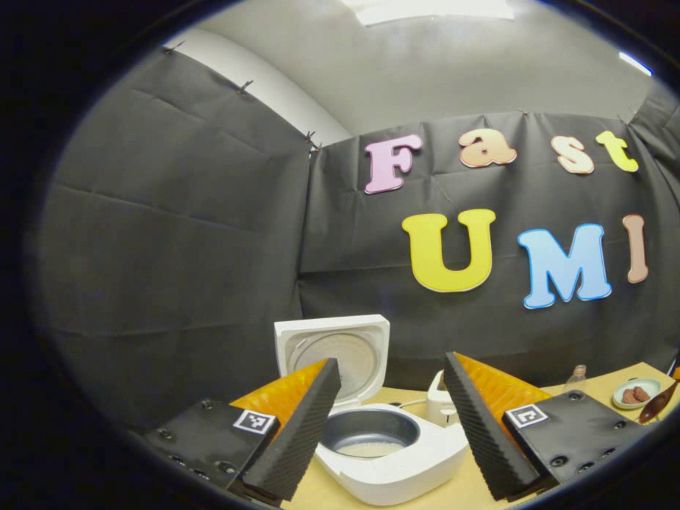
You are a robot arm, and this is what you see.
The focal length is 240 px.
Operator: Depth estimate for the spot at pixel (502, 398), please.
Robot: 67 mm
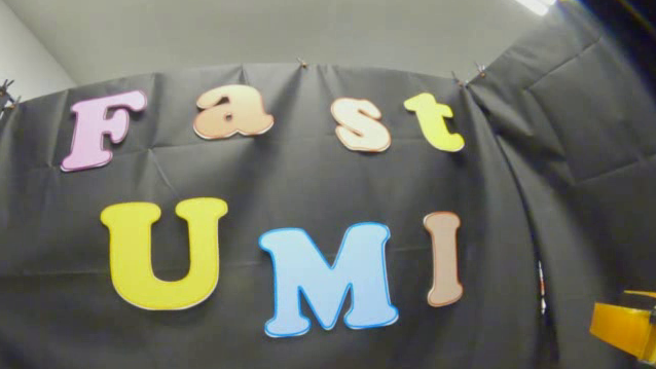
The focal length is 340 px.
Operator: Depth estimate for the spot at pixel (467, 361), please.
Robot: 859 mm
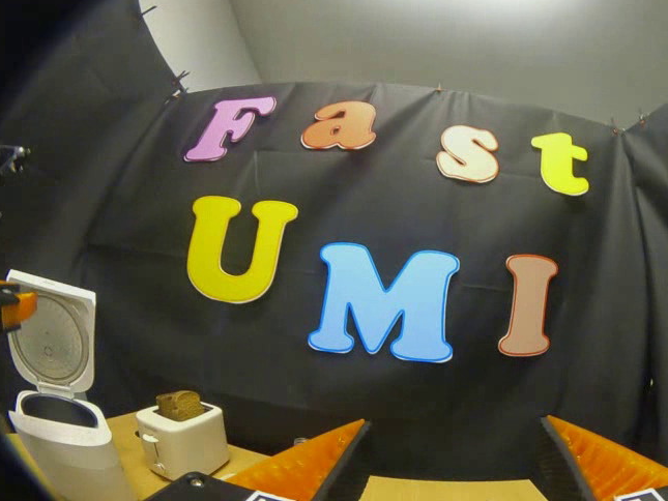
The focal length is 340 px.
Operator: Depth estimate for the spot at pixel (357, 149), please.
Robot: 974 mm
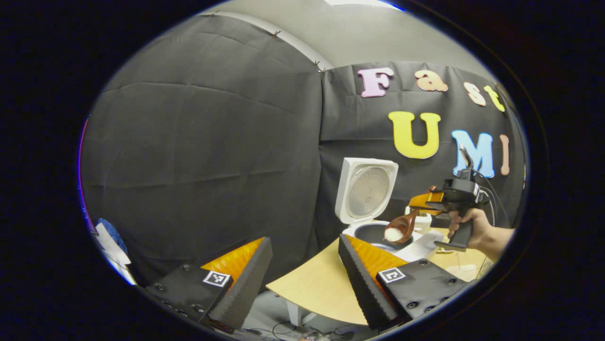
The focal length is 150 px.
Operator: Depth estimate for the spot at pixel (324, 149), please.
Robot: 1127 mm
